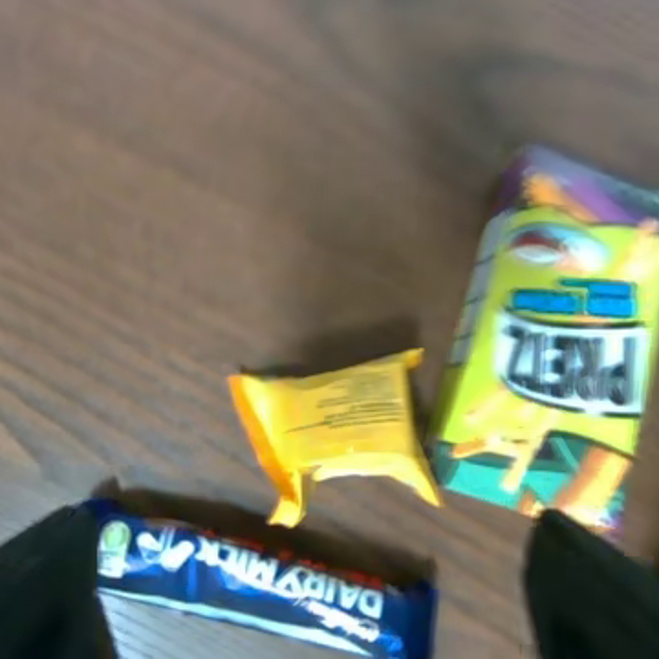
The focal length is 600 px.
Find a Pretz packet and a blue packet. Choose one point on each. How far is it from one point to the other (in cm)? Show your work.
Pretz packet: at (555, 345), depth ~ 23.7 cm
Blue packet: at (189, 570), depth ~ 22.0 cm
Offset in the image plane ~ 16.6 cm
Depth offset = 23.7 - 22.0 = 1.7 cm
Total distance = sqrt(offset in the image plane**2 + depth offset**2) = sqrt(16.6**2 + 1.7**2) = 16.7 cm
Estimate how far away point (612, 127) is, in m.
0.292
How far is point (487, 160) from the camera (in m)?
0.283
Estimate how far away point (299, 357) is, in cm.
26.1
